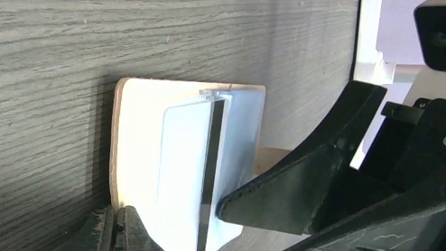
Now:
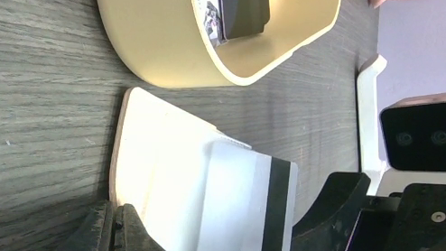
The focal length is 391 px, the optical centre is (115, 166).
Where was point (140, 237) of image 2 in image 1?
on the gripper
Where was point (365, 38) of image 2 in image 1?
out of view
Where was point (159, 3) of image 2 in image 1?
out of view
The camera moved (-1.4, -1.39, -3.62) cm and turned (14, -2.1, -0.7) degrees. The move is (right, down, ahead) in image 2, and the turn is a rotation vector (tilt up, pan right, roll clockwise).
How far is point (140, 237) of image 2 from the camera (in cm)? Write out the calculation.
Same point in image 1: it moves with the camera, so can't triangulate
Depth: about 10.5 cm
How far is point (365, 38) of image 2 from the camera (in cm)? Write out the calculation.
Same point in image 1: out of view, so can't triangulate
Depth: about 53.5 cm
